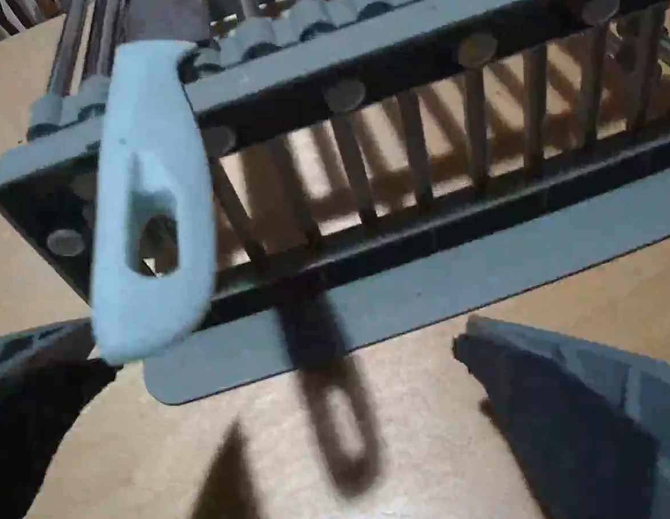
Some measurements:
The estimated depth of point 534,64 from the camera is 15.2 cm.
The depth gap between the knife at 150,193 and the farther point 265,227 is 12.9 cm.
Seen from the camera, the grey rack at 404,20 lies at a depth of 12.6 cm.
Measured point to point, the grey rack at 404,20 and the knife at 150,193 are 7.4 cm apart.
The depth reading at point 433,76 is 13.6 cm.
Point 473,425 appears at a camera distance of 16.1 cm.
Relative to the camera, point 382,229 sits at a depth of 18.2 cm.
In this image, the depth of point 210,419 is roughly 17.8 cm.
